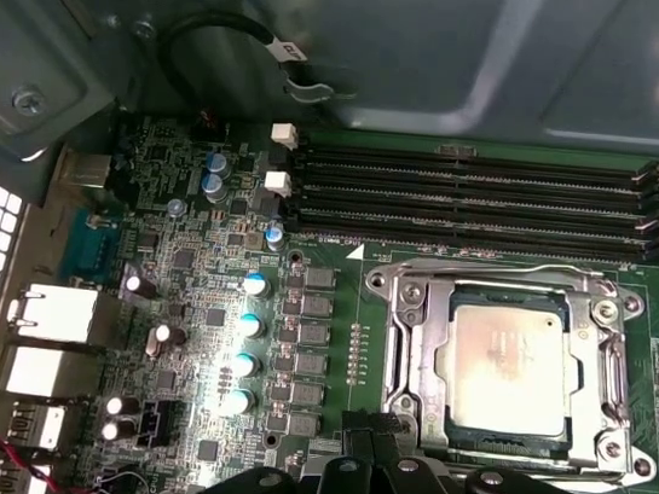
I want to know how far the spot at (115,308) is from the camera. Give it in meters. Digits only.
0.167
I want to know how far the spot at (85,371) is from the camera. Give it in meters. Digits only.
0.162
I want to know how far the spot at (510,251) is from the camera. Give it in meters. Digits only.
0.181
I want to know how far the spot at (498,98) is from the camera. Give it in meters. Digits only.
0.171
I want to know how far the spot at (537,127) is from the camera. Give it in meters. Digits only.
0.185
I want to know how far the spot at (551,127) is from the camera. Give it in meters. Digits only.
0.184
